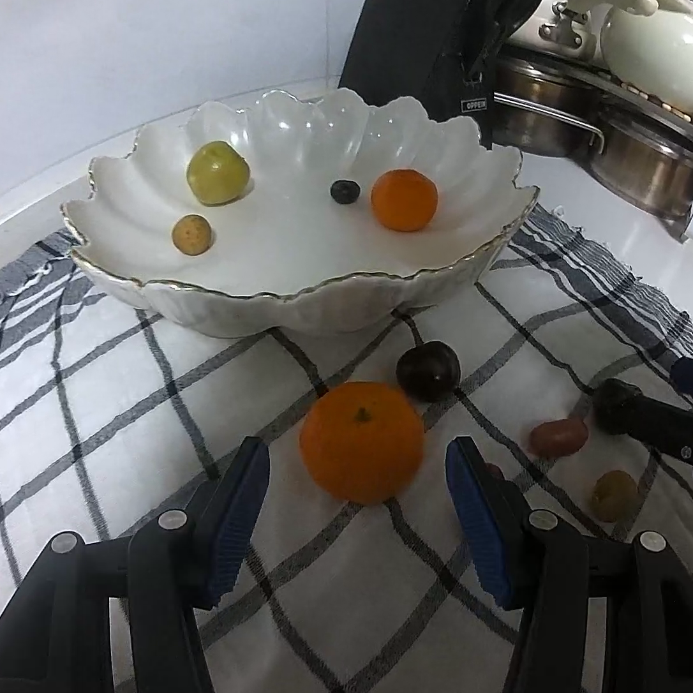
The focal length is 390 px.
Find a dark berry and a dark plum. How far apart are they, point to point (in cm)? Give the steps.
Dark berry: pixel (346, 192), depth ≈ 27.1 cm
Dark plum: pixel (429, 372), depth ≈ 16.8 cm
Gap across the image ≈ 12.9 cm
Depth gap = 27.1 - 16.8 = 10.3 cm
Straight-line distance = √(gap across the image² + depth gap²) = √(12.9² + 10.3²) = 16.5 cm
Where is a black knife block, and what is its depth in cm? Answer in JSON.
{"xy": [425, 39], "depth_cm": 24.9}
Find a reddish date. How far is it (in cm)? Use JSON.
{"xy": [558, 436], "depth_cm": 15.4}
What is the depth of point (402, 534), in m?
0.139
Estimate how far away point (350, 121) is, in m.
0.305
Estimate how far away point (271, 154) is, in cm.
30.6
